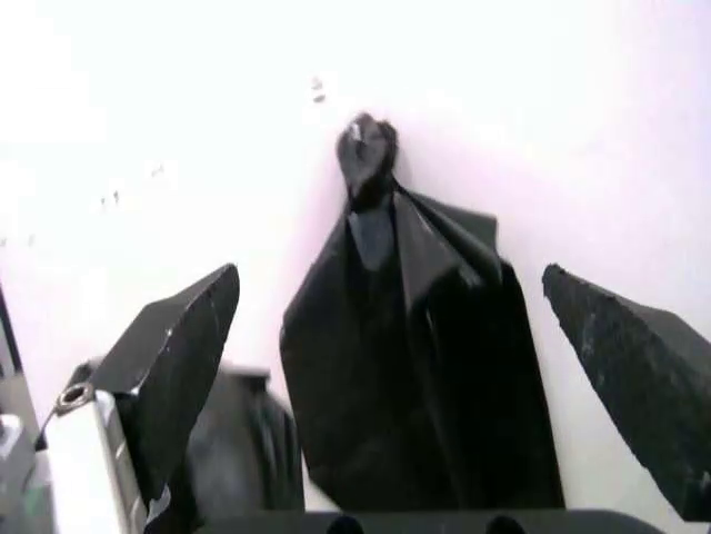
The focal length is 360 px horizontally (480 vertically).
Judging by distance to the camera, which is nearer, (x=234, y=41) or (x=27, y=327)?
(x=234, y=41)

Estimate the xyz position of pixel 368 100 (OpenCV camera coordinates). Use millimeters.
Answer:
(22, -158, 449)

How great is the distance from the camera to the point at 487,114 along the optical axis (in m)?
0.410

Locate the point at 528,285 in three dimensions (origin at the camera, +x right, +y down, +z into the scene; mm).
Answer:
(207, 13, 417)

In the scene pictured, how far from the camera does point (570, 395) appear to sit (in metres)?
0.417

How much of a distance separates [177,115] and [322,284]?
0.308m

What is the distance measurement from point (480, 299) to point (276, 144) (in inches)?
12.13

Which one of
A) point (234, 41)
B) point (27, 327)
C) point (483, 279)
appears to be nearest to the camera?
point (483, 279)

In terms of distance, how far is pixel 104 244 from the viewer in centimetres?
60.7

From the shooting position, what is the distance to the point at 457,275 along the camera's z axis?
13.81 inches

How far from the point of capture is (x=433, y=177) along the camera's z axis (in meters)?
0.435

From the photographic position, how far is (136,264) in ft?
1.943

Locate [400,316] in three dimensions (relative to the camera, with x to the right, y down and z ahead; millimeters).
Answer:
(58, 41, 421)

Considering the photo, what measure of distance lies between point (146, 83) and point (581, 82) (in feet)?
1.923

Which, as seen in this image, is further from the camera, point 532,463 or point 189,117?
point 189,117

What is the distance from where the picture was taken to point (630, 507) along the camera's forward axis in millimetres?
411

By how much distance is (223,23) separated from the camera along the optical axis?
49.7 cm

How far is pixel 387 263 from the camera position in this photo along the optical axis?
1.385 ft

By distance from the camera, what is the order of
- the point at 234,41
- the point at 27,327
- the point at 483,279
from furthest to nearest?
the point at 27,327 → the point at 234,41 → the point at 483,279

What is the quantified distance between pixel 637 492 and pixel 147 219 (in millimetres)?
721

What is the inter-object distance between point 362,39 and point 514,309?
29.8 cm

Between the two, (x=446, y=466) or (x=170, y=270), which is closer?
(x=446, y=466)

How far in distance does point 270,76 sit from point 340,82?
0.101 meters
